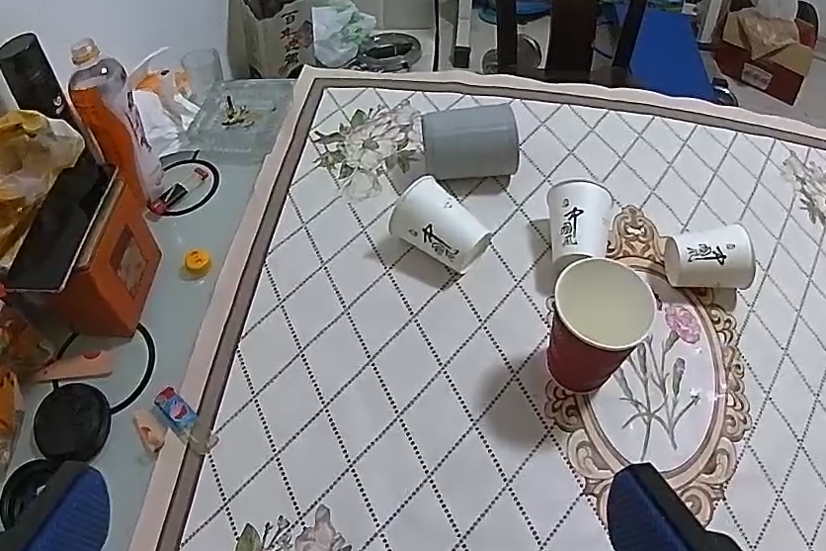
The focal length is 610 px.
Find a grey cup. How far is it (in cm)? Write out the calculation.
Location: (467, 137)
Endpoints: (469, 105), (473, 177)
Size in pixels = √((473 − 469)² + (177 − 105)²) = 72 px
Real size ≈ 8.3 cm
Depth = focal length × real size ÷ size in pixels = 610 × 8.3 ÷ 72 = 70.3 cm
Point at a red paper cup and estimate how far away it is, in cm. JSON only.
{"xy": [605, 308], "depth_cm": 47.2}
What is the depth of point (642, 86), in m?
1.583
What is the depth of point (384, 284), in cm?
63.6
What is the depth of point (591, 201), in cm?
59.4
